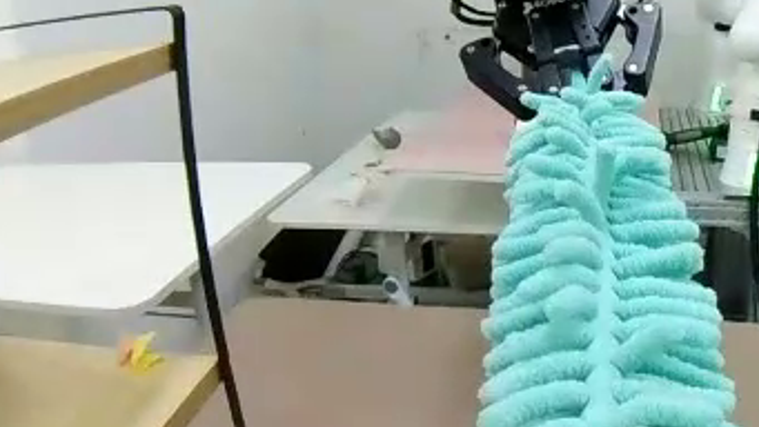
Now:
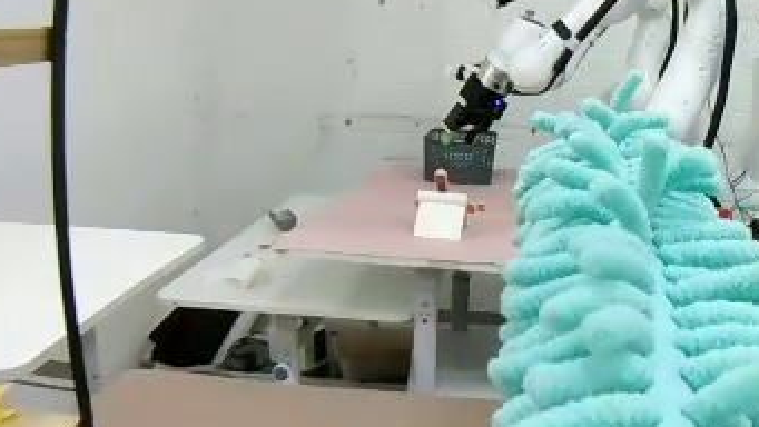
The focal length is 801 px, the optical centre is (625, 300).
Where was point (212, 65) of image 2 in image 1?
out of view
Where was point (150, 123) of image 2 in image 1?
[251, 51]
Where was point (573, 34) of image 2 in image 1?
out of view
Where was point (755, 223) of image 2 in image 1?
out of view
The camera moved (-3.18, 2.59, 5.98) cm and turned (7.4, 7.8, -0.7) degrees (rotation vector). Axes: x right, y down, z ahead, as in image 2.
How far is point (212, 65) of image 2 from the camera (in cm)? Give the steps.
Same point in image 1: out of view, so can't triangulate
Estimated depth ≈ 279.0 cm
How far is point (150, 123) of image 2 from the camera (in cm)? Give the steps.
Same point in image 1: (251, 51)
Lens distortion: too large to triangulate
Estimated depth ≈ 237.0 cm
